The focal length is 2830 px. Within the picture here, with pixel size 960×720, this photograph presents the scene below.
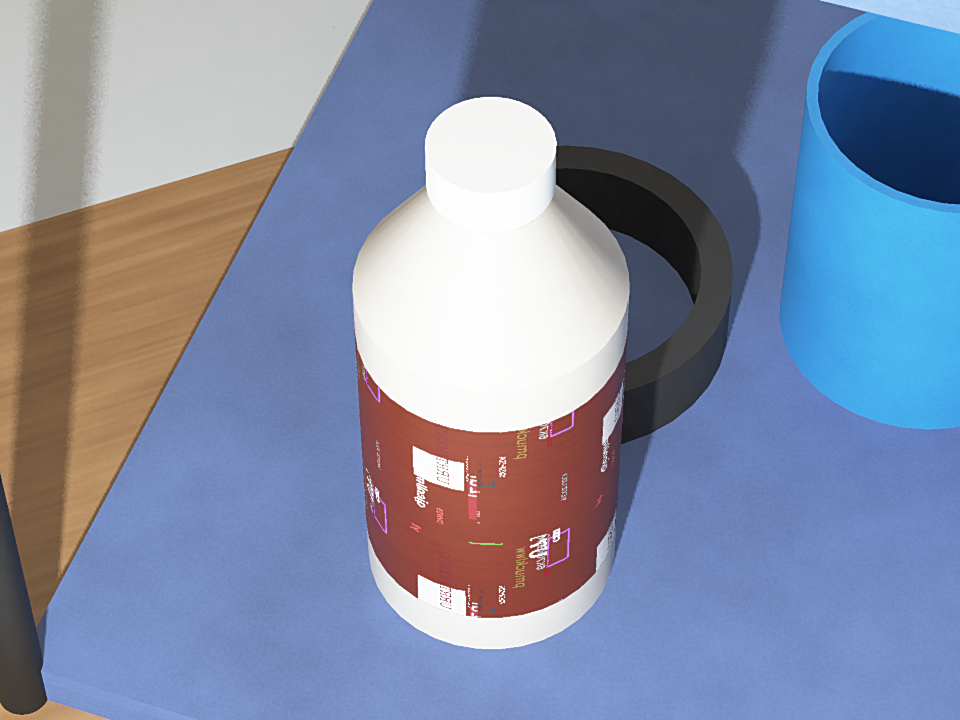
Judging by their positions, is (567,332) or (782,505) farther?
(782,505)

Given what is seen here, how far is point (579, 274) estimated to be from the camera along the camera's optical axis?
66.6cm

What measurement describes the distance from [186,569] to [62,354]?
3.84 inches

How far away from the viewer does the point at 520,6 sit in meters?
0.901

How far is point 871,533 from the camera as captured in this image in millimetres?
773

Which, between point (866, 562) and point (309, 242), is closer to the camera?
point (866, 562)

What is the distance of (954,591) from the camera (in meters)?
0.762

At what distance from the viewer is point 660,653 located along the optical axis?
0.750m

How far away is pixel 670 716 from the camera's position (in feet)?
2.420

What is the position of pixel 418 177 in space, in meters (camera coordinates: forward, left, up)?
(0.856, 0.019, 0.055)

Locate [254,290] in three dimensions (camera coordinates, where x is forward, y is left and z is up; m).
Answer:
(0.828, 0.066, 0.020)

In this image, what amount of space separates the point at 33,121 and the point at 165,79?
4.4 cm

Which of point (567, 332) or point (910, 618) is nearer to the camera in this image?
point (567, 332)

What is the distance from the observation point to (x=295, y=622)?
0.756 meters

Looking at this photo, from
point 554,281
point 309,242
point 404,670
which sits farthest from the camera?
point 309,242

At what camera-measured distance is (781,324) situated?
2.681ft

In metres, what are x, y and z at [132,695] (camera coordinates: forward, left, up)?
(0.742, 0.091, -0.088)

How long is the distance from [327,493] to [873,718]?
0.162 m

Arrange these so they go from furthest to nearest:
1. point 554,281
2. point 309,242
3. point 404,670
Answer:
1. point 309,242
2. point 404,670
3. point 554,281

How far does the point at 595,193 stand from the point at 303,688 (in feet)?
0.592

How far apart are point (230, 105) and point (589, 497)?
0.238 metres

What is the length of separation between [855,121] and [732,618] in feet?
0.485

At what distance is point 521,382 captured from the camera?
66.4 cm
